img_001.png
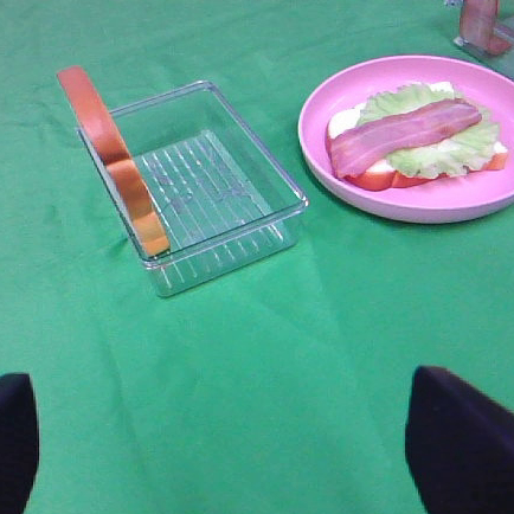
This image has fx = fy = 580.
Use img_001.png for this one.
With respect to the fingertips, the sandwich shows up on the right side of the frame.
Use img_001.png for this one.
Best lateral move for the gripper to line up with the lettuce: right.
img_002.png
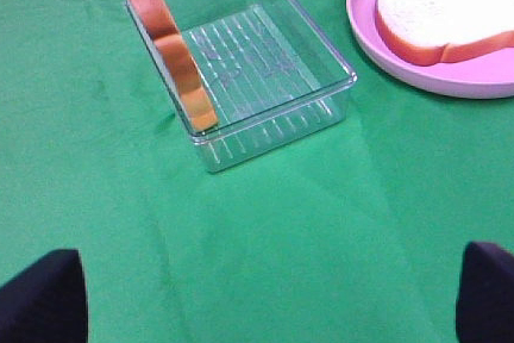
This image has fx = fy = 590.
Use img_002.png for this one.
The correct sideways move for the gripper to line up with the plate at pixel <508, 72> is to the right.
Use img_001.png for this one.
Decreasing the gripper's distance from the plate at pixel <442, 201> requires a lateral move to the right.
